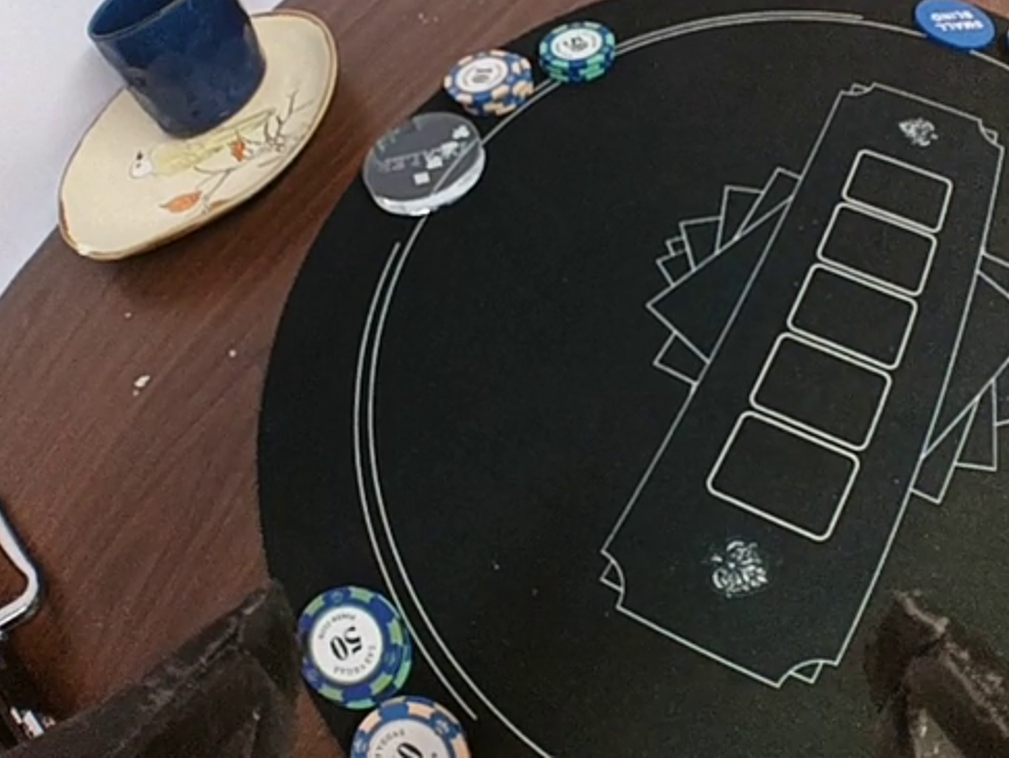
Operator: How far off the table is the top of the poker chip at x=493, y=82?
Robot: 0.017 meters
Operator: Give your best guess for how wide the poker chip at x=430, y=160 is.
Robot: 0.059 meters
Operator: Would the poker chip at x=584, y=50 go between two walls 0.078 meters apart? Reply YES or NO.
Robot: YES
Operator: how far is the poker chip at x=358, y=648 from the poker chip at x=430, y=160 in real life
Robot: 0.220 meters
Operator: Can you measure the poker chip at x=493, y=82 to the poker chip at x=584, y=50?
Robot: 0.051 meters
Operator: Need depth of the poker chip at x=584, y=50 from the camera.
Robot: 0.353 meters
